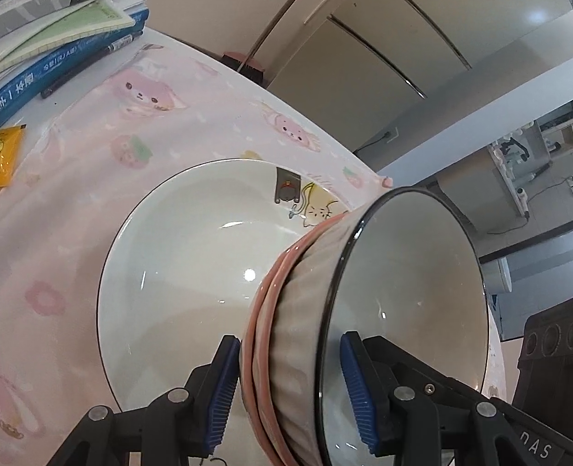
The pink cartoon tablecloth at (x=61, y=186) is how far from the camera? Use a full sentence.
=> The distance from the camera to the pink cartoon tablecloth at (x=61, y=186) is 14.0 cm.
Ranking pixel (x=150, y=104) and the white plate at (x=181, y=279) by distance from the camera, which comes out farther? Use a full sentence.
=> Of pixel (x=150, y=104) and the white plate at (x=181, y=279), the camera is farther from pixel (x=150, y=104).
How far into the scene is pixel (x=249, y=83), counting from the camera? Use a full sentence.
=> By my estimate, pixel (x=249, y=83) is 29.3 cm from the camera.
Depth-wise, how much farther is pixel (x=469, y=97) than pixel (x=270, y=225)? Use a full sentence.
=> The depth gap between pixel (x=270, y=225) and the farther pixel (x=469, y=97) is 85.1 cm.
How much distance separates the camera from pixel (x=75, y=326)? Use a full sentence.
=> The camera's distance to pixel (x=75, y=326) comes out to 11.8 cm.
depth from camera for pixel (x=315, y=93)
Use a full sentence.
=> Looking through the camera, pixel (x=315, y=93) is about 103.9 cm away.
For this image, determine the depth of pixel (x=124, y=71). Use a full sentence.
=> Pixel (x=124, y=71) is at a depth of 19.6 cm.
